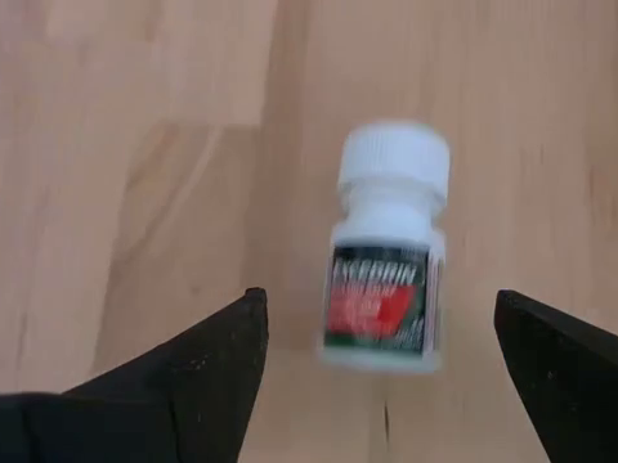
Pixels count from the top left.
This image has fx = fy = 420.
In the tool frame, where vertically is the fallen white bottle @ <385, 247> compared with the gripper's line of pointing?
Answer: Up 1.5 centimetres.
